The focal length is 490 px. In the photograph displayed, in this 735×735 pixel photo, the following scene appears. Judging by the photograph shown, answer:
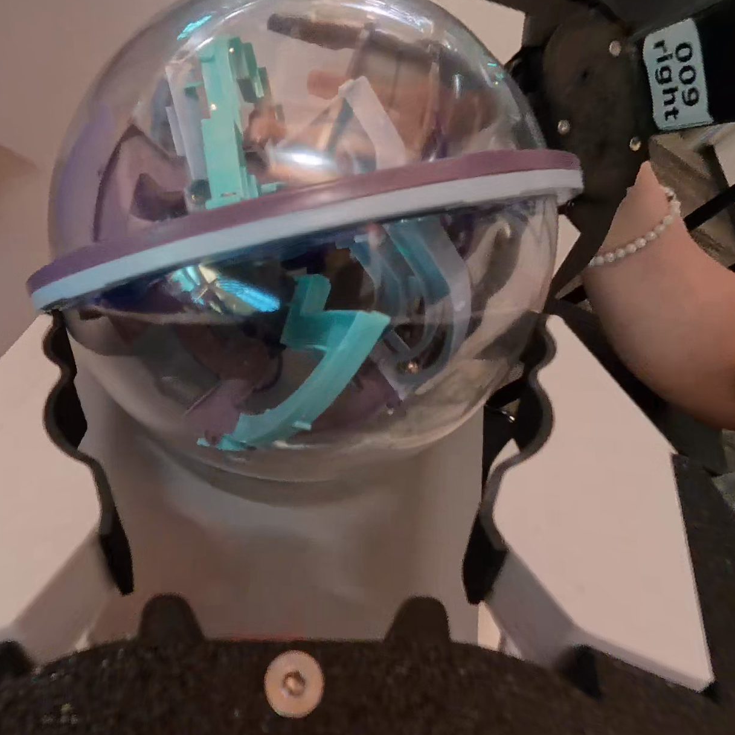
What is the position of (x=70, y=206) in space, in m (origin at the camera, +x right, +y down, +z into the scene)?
(-0.072, -0.038, 0.105)

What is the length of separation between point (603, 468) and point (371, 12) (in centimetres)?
10.6

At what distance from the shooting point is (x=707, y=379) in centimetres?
39.4

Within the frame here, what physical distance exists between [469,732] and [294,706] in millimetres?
18

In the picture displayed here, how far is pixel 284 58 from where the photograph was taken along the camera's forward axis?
4.07 inches

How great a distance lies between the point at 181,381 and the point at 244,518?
11.0 centimetres

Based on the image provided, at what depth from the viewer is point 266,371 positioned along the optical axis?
0.10 meters

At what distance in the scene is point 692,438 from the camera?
450 millimetres

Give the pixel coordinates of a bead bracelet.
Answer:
[643, 242]

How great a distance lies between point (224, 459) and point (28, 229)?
0.16 m

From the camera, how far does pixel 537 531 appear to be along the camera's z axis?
0.08 meters

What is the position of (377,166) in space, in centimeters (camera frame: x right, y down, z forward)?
(0.1, -4.2, 10.1)

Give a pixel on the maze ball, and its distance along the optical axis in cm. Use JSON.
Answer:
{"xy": [301, 222], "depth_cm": 8.2}

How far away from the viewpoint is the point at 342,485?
0.23 m

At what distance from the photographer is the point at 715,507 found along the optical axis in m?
0.08

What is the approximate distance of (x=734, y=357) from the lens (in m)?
0.38
